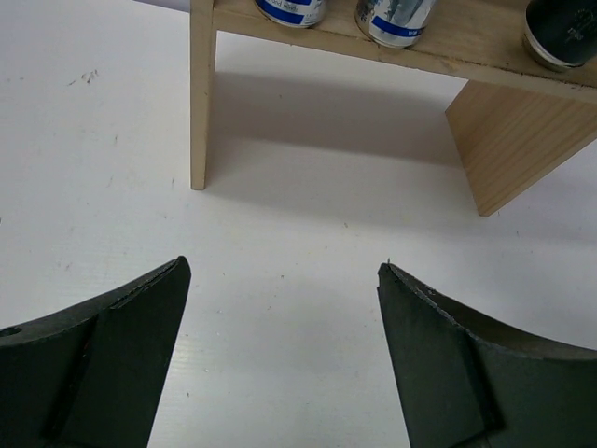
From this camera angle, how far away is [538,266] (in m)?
0.484

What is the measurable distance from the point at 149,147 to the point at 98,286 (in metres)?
0.172

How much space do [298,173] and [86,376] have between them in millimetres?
397

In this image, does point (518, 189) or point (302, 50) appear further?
point (302, 50)

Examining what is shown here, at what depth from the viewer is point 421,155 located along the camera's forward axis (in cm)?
52.9

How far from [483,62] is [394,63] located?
7.3 cm

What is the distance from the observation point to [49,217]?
1.179 feet

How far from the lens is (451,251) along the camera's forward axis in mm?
460

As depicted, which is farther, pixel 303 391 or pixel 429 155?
pixel 429 155

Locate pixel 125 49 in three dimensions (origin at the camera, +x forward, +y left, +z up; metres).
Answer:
(0.487, 0.232, 0.238)

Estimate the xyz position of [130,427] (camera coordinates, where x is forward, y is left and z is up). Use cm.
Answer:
(10.0, 4.6, -5.6)

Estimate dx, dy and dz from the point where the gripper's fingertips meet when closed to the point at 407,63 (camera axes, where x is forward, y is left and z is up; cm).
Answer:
(12.7, -9.0, 14.2)

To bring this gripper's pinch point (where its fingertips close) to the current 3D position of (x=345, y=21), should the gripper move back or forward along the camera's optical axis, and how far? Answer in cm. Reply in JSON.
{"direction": "forward", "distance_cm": 11.6}

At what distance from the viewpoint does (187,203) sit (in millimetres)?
403

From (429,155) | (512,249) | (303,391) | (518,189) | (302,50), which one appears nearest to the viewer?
(303,391)

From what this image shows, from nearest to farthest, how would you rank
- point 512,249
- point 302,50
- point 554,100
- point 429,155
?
point 554,100 < point 512,249 < point 429,155 < point 302,50

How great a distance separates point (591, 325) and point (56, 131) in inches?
27.12

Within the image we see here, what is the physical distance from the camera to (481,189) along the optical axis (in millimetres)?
502

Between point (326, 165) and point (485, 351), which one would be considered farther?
point (326, 165)

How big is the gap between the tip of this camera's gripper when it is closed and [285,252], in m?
0.255

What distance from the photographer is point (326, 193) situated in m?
0.455

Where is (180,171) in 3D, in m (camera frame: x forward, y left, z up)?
(0.420, 0.134, 0.064)

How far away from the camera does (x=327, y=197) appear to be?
45.3 cm

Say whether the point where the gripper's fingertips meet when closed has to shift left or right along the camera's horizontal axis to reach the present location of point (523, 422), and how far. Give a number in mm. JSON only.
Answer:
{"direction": "right", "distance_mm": 43}

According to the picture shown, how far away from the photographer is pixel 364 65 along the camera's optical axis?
0.598 m

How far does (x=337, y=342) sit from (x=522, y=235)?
32.2 centimetres

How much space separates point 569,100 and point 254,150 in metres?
0.351
